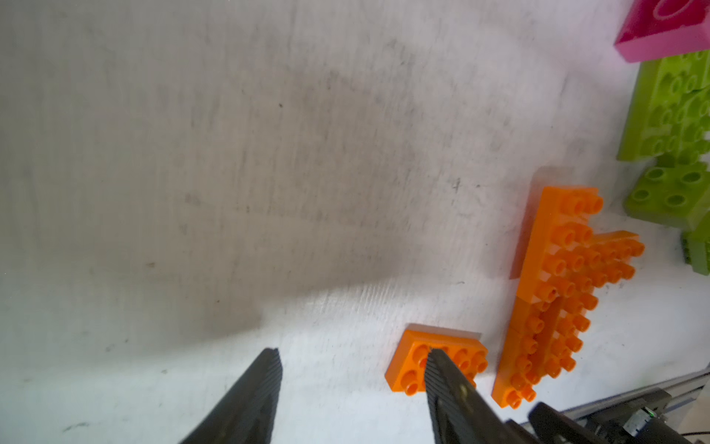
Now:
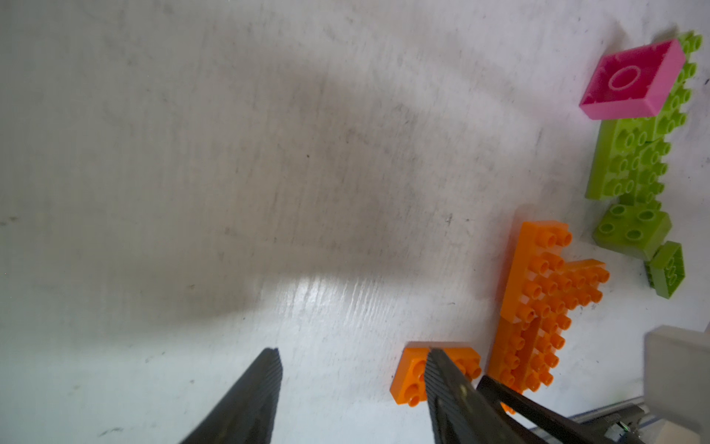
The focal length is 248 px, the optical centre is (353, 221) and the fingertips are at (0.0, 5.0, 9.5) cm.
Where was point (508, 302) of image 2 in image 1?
[526, 280]
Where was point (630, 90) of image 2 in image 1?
[681, 17]
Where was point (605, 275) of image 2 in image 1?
[639, 248]
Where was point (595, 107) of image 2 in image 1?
[634, 44]
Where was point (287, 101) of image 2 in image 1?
[249, 34]
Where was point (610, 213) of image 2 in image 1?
[646, 178]
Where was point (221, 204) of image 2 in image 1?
[177, 165]
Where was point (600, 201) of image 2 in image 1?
[634, 164]
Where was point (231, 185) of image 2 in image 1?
[187, 142]
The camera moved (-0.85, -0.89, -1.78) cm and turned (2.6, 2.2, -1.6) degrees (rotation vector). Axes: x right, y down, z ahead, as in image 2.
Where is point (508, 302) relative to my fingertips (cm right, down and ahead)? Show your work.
Match in image 1: (526, 280)
Lens distortion: small
With the camera's turn undone = (526, 280) rotated by (-2.6, -2.2, 1.6) degrees = (512, 295)
Disparity in y = 295 − 302 = -7 px, too small to triangulate
Estimated depth ≈ 16.5 cm
Right of the camera ≈ 10.3 cm
Down from the camera ≈ 5.0 cm
From the fingertips = (right, down, depth) − fingertips = (10.3, 5.0, 16.5) − (0.0, 5.0, 9.5) = (10.3, 0.0, 7.0) cm
Between the fingers? no
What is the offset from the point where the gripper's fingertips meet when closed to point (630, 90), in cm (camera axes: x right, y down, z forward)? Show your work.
Match in image 1: (681, 17)
Lens distortion: small
With the camera's turn undone = (681, 17) rotated by (-2.6, -2.2, 1.6) degrees = (651, 52)
Disparity in y = 52 − 90 = -38 px
Pixels from centre = 52 − 221 = -169 px
Depth = (focal length × move down − pixels from centre × move ahead) / disparity = (248 × (-0.89) − (-169) × (-1.78)) / (-38) = (-220.72 − 300.82) / (-38) = -521.54 / (-38) = 13.7 cm
Right of the camera ≈ 15.3 cm
Down from the camera ≈ -6.8 cm
From the fingertips = (right, down, depth) − fingertips = (15.3, -6.8, 13.7) − (0.0, 5.0, 9.5) = (15.3, -11.8, 4.2) cm
Between the fingers? no
